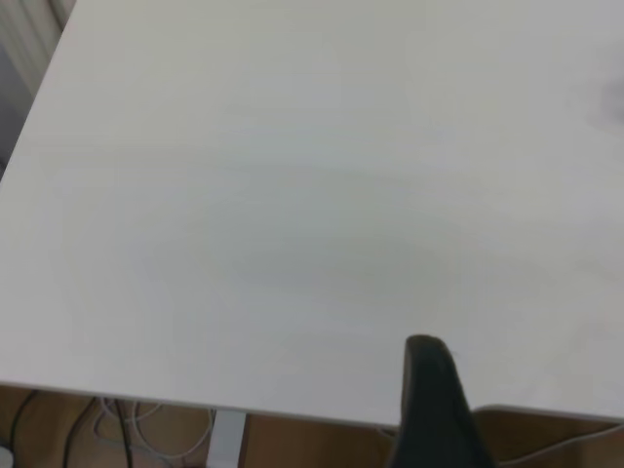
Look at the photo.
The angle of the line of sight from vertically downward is 27 deg.
